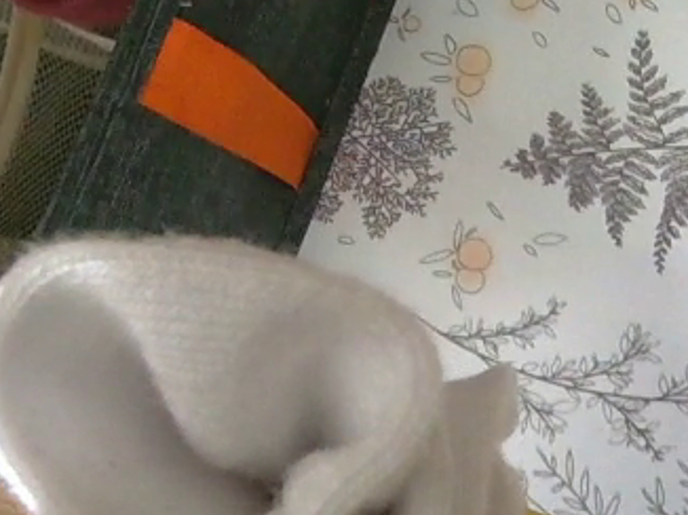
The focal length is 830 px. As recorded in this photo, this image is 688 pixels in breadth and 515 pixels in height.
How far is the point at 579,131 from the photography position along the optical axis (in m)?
0.237

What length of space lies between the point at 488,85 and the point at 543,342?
7.9 cm

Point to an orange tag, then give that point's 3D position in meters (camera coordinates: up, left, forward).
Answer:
(226, 102), at (0.037, 0.028, 0.193)

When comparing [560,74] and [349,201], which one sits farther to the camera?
[349,201]

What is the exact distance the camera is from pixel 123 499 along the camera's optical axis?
0.059m

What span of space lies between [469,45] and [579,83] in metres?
0.036

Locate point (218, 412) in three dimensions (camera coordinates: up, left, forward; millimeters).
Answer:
(-11, 9, 62)

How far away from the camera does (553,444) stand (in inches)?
9.03

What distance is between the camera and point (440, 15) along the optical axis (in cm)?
25.8

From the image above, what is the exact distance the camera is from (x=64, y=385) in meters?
0.057

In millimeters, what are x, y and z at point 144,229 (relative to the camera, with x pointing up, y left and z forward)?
(7, 46, 190)

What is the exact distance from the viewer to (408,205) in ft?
0.833

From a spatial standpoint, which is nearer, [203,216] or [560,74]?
[203,216]

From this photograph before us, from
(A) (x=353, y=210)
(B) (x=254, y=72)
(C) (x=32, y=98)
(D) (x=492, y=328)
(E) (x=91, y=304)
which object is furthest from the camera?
(C) (x=32, y=98)

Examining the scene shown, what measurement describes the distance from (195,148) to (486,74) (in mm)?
101

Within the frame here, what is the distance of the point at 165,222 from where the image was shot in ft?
0.641

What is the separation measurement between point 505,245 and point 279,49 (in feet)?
0.283

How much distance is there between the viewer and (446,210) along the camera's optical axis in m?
0.249
